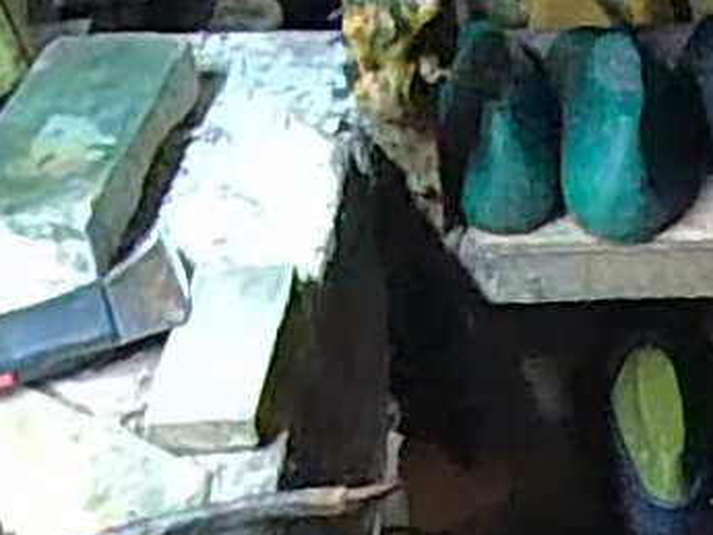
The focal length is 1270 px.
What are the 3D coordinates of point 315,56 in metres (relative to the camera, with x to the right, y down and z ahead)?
(-0.025, -0.130, 0.782)

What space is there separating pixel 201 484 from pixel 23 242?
0.18 m

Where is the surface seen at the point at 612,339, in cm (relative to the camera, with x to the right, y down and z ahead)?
(21.1, 5.9, 103.2)

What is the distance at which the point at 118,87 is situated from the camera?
0.72 m

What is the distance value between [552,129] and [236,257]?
243mm

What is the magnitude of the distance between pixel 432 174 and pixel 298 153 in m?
0.09

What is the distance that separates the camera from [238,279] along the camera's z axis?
0.60 m

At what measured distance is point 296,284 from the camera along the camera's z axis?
0.60 metres

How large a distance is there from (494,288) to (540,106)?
0.12 meters

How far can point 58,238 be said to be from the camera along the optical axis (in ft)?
2.02

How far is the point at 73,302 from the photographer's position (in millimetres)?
603

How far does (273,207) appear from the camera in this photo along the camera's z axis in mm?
671

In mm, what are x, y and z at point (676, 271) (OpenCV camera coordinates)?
(195, 2, 761)

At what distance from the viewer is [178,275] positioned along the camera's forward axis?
0.61 metres

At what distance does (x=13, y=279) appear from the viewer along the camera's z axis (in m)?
0.63

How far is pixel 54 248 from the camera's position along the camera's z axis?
24.32 inches
